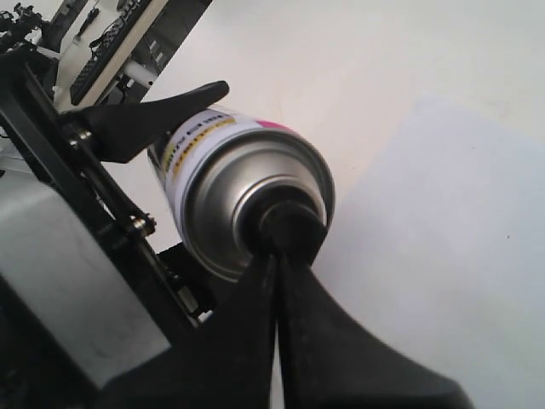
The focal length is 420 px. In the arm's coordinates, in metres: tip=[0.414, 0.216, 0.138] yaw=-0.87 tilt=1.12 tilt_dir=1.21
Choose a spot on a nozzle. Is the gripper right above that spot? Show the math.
Nozzle: pixel (289, 223)
Spot straight below the gripper: (489, 373)
Gap right in the image ≈ 0.006 m, ignoring height (the point only appears left of the landing spot because of the viewpoint)
Gap up in the image ≈ 0.024 m
Image right, in the arm's axes = (cos(yaw), sin(yaw)) = (cos(-0.87), sin(-0.87)) = (0.645, -0.764)
Image up, in the arm's axes = (-sin(yaw), cos(yaw)) = (0.764, 0.645)
Move = gap right × image right + gap up × image up = 0.006 × (0.645, -0.764) + 0.024 × (0.764, 0.645) = (0.022, 0.011) m
New position = tip + move = (0.414, 0.216) + (0.022, 0.011) = (0.436, 0.227) m
Length of the move = √(0.022² + 0.011²) = 0.025 m
Lined up (within 0.02 m)? 0.025 ≥ 0.02, so no
